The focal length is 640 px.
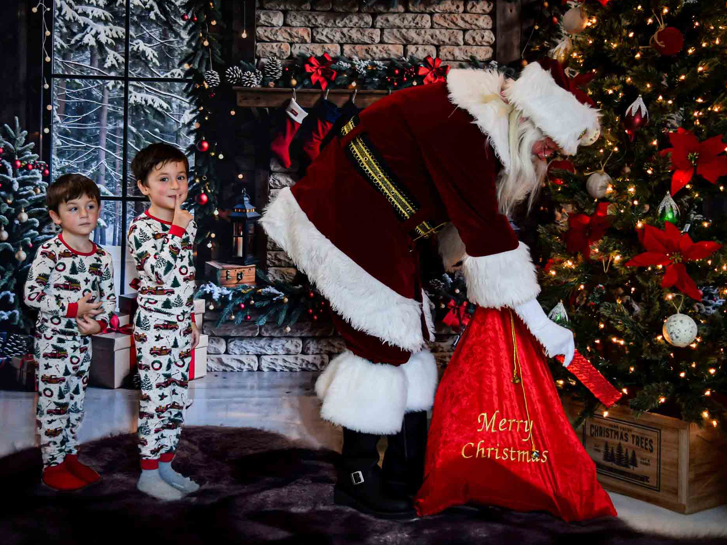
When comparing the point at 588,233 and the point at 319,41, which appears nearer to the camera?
the point at 588,233

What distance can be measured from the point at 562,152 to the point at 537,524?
1.14 meters

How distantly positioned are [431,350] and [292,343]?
92 centimetres

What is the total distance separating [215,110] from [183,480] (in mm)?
2606

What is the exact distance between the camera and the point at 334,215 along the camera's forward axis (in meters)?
1.99

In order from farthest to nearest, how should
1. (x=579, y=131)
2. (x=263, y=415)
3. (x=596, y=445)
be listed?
(x=263, y=415) → (x=596, y=445) → (x=579, y=131)

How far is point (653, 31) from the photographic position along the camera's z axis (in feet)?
7.94

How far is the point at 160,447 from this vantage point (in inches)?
85.3

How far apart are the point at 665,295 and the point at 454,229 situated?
2.50ft

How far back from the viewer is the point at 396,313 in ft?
6.38

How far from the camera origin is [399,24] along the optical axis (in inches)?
163

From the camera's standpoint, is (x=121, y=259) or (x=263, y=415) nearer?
(x=263, y=415)

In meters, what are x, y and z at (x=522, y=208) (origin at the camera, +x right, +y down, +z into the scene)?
(1.09, -0.44, 4.35)

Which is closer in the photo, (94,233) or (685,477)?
(685,477)

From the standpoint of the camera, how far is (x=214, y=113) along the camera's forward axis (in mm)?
4105

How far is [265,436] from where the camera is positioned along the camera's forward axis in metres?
2.81

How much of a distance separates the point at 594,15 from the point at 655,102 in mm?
459

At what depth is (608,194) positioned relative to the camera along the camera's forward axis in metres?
2.39

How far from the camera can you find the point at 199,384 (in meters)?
3.78

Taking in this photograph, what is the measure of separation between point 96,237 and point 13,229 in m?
0.57

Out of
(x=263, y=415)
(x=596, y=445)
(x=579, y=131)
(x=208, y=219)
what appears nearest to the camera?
(x=579, y=131)

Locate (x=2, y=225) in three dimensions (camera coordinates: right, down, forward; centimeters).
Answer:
(-209, -27, 371)

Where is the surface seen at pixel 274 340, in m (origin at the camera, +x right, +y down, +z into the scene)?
(-0.58, 0.45, 4.20)
